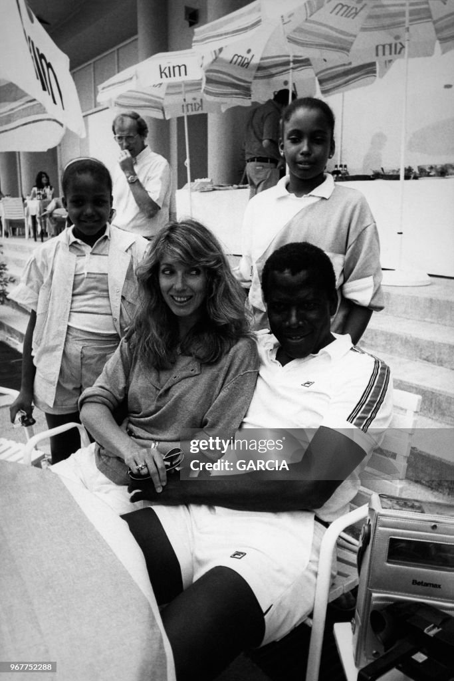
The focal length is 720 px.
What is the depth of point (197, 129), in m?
2.535
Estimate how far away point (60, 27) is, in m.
2.170
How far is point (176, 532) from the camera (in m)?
1.785
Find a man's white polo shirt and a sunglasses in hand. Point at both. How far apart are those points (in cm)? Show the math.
Man's white polo shirt: pixel (324, 400), depth ≈ 178.8 cm
Sunglasses in hand: pixel (168, 462), depth ≈ 185.2 cm
Offset in the image plane ≈ 42.4 cm
Depth offset = 185.2 − 178.8 = 6.4 cm
Distance = √(offset in the image plane² + depth offset²) = √(42.4² + 6.4²) = 42.9 cm
